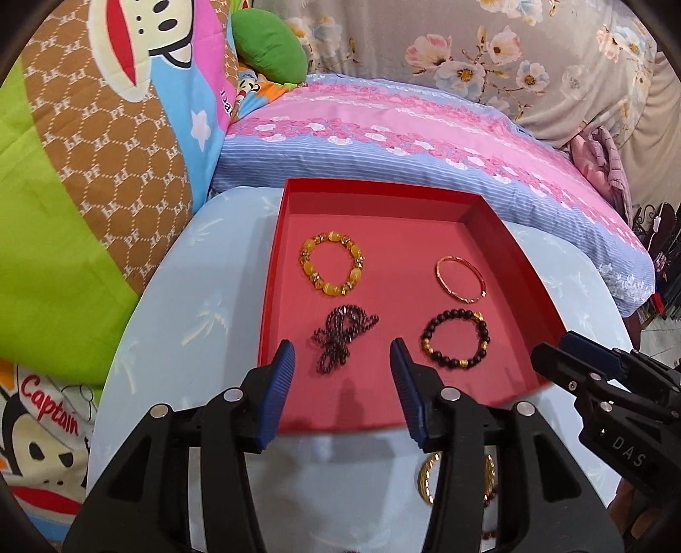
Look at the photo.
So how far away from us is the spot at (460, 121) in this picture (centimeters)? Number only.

63.0

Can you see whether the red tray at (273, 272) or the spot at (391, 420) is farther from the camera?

red tray at (273, 272)

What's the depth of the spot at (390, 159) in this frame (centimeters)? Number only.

35.2

